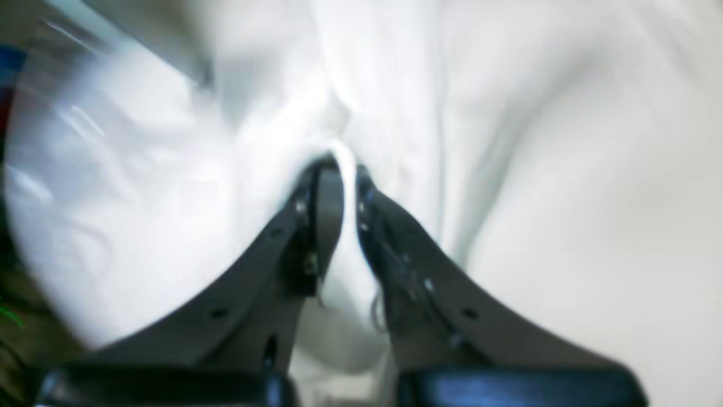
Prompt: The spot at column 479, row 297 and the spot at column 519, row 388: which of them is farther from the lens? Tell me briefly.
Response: The spot at column 479, row 297, by depth.

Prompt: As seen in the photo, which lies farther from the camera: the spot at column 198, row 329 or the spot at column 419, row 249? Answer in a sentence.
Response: The farther one is the spot at column 419, row 249.

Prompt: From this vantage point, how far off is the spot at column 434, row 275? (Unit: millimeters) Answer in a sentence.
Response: I'd say 70 mm.

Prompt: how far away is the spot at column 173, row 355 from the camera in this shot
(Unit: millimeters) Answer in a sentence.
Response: It's about 48 mm away.

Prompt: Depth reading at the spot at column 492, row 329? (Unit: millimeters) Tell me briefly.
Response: Somewhere near 55 mm.

